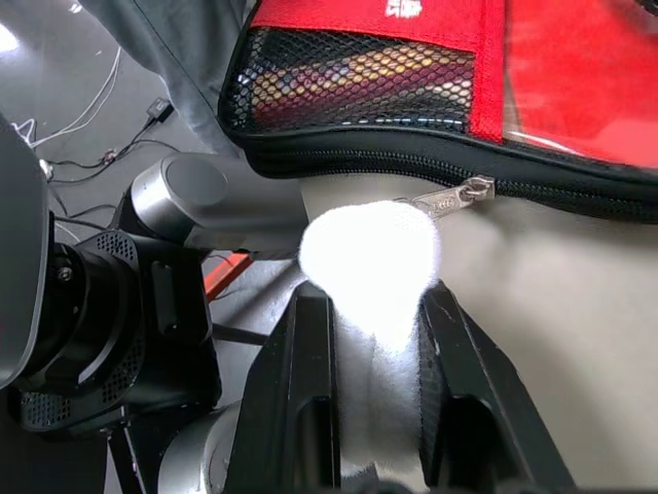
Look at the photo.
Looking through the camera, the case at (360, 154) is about 6.5in away.
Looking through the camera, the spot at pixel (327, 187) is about 7.2in away.
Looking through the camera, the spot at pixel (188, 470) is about 9.8in away.
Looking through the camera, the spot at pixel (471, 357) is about 2.6in away.
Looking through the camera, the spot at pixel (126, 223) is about 14.1in away.
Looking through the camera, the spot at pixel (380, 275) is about 3.2in away.
